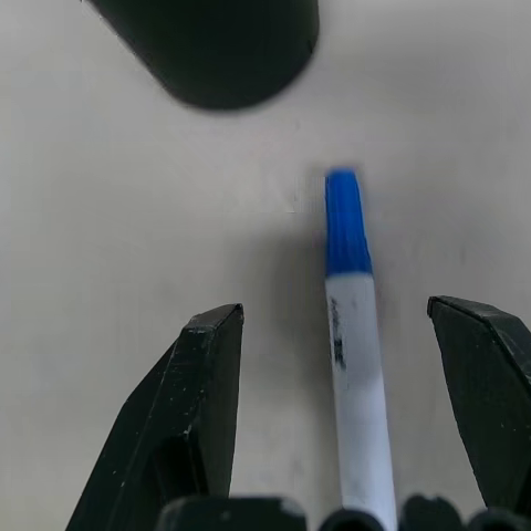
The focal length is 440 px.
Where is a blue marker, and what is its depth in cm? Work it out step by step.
Pixel: (358, 392)
Endpoints: (331, 353), (379, 348)
Size in the image = sqrt((379 - 331)**2 + (353 - 348)**2) = 48 px
Actual size ~ 1.3 cm
Distance = focal length * actual size / size in the image = 440 * 1.3 / 48 = 11.9 cm
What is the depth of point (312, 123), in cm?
14.3
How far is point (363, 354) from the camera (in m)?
0.116
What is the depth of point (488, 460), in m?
0.075
